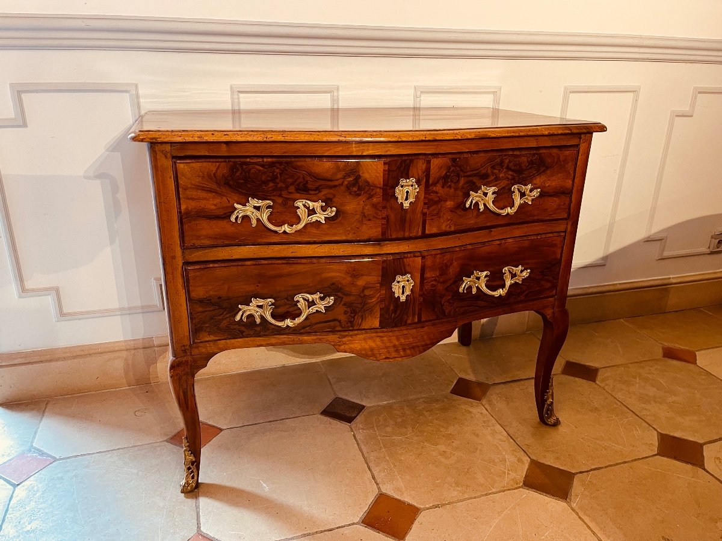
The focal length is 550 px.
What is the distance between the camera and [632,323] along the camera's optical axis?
2.27 metres

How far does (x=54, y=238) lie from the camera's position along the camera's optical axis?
5.15 feet

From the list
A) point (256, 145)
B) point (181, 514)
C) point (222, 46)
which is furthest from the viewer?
point (222, 46)

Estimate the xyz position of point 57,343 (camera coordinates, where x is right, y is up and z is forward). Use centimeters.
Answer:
(-93, -22, 167)

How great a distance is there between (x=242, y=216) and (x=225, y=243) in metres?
0.07

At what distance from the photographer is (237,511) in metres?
1.29

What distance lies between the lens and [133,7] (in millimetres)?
1421

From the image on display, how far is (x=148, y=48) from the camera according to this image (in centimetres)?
146

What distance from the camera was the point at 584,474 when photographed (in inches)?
55.9

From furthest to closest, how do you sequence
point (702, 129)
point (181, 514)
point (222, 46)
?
point (702, 129)
point (222, 46)
point (181, 514)

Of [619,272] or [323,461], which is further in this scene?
[619,272]

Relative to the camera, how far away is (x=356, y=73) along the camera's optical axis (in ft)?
5.37

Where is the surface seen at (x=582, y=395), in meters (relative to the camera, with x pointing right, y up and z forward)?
(0.71, -0.40, 1.76)

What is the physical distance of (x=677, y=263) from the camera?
233 cm

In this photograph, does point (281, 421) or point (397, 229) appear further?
point (281, 421)

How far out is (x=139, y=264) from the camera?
1663 millimetres

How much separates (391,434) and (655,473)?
695 mm

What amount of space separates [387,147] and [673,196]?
64.2 inches

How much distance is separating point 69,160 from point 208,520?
1017mm

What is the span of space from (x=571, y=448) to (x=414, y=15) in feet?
4.35

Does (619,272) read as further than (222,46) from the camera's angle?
Yes

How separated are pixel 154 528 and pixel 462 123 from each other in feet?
3.79

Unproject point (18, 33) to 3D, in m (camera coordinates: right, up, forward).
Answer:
(-0.85, 0.59, 1.36)
